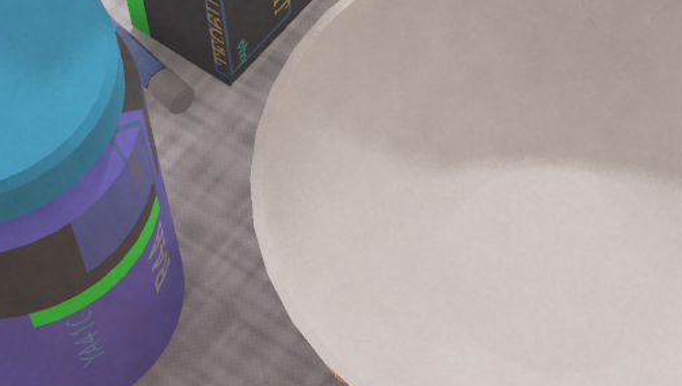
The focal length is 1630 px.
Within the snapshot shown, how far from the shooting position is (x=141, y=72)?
1.621 feet

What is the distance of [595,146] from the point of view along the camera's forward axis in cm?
47.8

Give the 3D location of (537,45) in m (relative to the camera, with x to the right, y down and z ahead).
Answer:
(0.057, -0.043, 0.478)

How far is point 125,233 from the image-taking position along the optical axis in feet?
1.275

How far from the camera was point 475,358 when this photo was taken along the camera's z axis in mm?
445

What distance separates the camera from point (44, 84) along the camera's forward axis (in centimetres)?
36.0

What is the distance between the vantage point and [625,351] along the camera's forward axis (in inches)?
17.53

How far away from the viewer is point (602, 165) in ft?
1.561

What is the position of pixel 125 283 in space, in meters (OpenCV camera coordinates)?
(-0.053, 0.023, 0.403)

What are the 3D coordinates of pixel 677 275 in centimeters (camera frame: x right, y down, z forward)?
(9.3, 2.3, 45.7)

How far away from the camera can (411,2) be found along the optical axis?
18.21 inches

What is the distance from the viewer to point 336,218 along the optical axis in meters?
0.452
